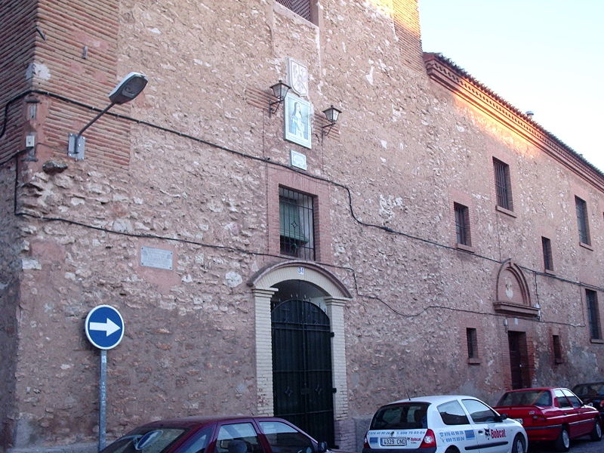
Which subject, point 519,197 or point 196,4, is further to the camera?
point 519,197

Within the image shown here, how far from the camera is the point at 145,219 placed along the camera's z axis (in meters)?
9.93

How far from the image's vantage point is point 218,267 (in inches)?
426

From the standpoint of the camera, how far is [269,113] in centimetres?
1232

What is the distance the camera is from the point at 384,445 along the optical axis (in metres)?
9.82

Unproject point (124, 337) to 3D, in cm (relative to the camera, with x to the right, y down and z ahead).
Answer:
(-244, 152, 934)

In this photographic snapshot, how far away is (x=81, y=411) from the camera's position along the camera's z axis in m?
8.62

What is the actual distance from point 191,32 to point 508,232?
12.0 meters

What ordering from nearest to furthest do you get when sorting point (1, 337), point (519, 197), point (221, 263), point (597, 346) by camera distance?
point (1, 337) < point (221, 263) < point (519, 197) < point (597, 346)

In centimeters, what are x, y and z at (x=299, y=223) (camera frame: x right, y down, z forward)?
(-5, -5, 1292)

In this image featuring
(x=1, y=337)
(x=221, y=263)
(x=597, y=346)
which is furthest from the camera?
(x=597, y=346)

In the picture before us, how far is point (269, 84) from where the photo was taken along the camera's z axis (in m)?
12.4

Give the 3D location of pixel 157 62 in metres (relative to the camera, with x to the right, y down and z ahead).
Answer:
(-2.25, -2.56, 10.60)

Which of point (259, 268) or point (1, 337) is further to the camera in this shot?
point (259, 268)

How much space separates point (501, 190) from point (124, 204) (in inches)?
530

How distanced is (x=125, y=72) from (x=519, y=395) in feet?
31.9

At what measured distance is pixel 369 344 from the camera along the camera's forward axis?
13570 millimetres

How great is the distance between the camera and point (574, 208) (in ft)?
81.4

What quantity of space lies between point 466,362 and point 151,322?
928cm

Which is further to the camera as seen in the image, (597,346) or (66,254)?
(597,346)

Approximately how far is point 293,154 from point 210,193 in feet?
7.55

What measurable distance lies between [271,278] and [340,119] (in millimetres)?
4086

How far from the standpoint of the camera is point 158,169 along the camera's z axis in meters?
10.3
